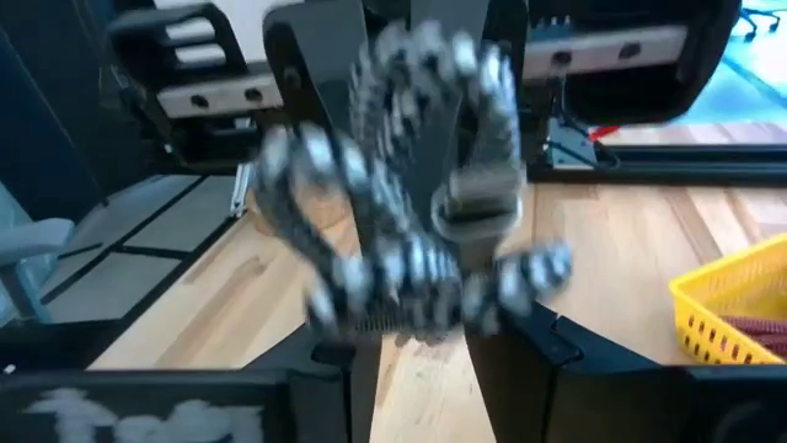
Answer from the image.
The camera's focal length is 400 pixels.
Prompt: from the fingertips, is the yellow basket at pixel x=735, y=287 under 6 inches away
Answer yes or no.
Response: no

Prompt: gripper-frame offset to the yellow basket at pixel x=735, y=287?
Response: 9.4 inches to the right, 3.6 inches down, 6.1 inches forward

